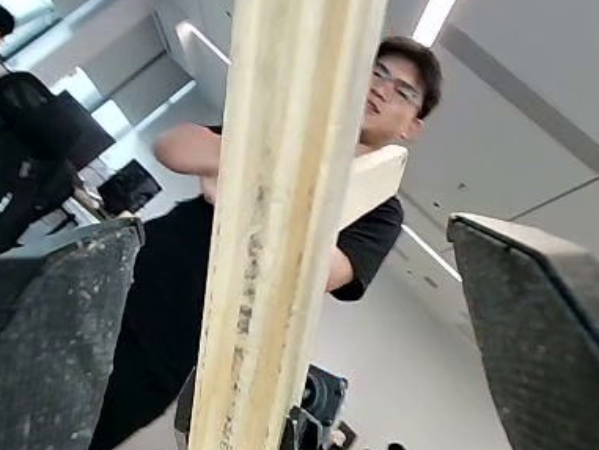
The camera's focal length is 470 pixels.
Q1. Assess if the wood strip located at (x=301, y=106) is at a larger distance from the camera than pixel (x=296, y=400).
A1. No.

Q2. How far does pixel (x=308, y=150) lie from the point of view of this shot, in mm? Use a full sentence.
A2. From the viewpoint of this photo, pixel (x=308, y=150) is 129 mm away.

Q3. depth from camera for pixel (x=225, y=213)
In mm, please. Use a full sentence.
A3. Pixel (x=225, y=213) appears at a camera distance of 142 mm.

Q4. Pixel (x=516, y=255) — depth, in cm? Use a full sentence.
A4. The depth of pixel (x=516, y=255) is 7.5 cm.

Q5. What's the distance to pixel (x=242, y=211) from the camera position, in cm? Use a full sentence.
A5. The z-distance from the camera to pixel (x=242, y=211) is 14.0 cm.

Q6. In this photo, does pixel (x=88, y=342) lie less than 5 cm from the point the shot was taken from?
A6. No.

